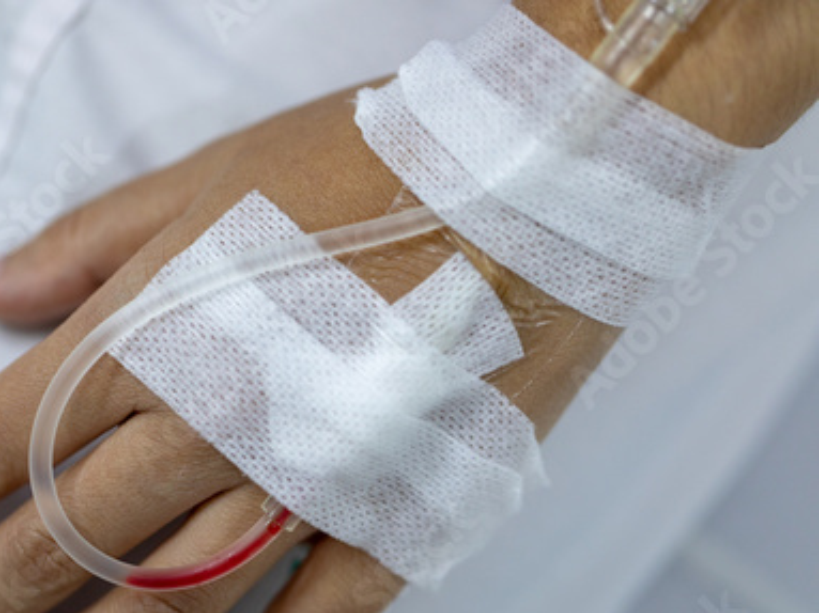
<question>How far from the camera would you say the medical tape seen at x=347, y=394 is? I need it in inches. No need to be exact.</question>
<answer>11 inches</answer>
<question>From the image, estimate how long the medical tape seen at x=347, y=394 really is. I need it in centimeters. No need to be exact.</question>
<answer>8 centimeters</answer>
